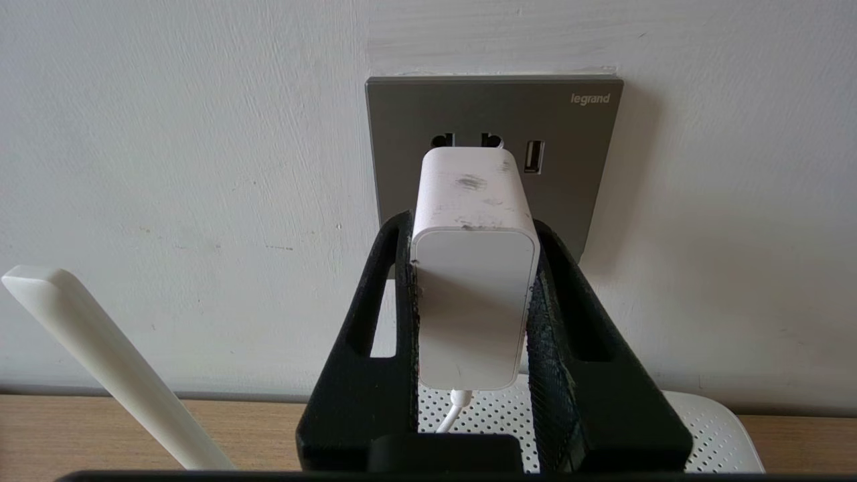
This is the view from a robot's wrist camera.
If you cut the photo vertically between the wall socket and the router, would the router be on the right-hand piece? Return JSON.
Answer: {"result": "yes"}
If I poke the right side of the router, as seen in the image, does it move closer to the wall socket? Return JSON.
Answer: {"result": "yes"}
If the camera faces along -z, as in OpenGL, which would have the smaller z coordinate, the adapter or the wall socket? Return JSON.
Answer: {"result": "the wall socket"}
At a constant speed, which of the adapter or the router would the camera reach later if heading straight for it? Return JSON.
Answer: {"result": "the router"}
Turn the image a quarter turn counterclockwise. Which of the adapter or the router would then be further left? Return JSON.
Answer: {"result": "the adapter"}
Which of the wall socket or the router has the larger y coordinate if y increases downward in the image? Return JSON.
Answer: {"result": "the router"}
